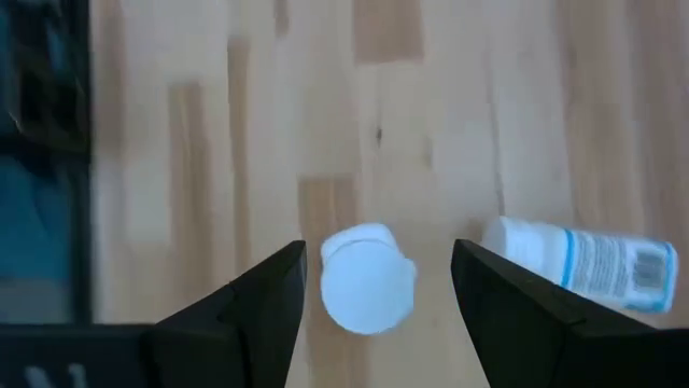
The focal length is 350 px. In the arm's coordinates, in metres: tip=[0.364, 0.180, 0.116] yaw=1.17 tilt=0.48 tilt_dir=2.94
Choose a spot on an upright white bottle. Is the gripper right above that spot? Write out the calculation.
Upright white bottle: at (367, 293)
Where the gripper would land: (379, 249)
Offset right in the picture ≈ -0.005 m
Offset up in the picture ≈ -0.017 m
Picture right, in the arm's axes = (cos(yaw), sin(yaw)) = (cos(1.17), sin(1.17)) = (0.390, 0.921)
Picture up, in the arm's axes = (-sin(yaw), cos(yaw)) = (-0.921, 0.390)
Move = offset right * picture right + offset up * picture up = -0.005 * (0.390, 0.921) + (-0.017) * (-0.921, 0.390) = (0.014, -0.011) m
Goal = tip + move = (0.364, 0.180) + (0.014, -0.011) = (0.378, 0.169) m
Length of the move = sqrt(0.014^2 + (-0.011)^2) = 0.018 m
Lined up (within 0.02 m)? 0.018 < 0.02, so yes
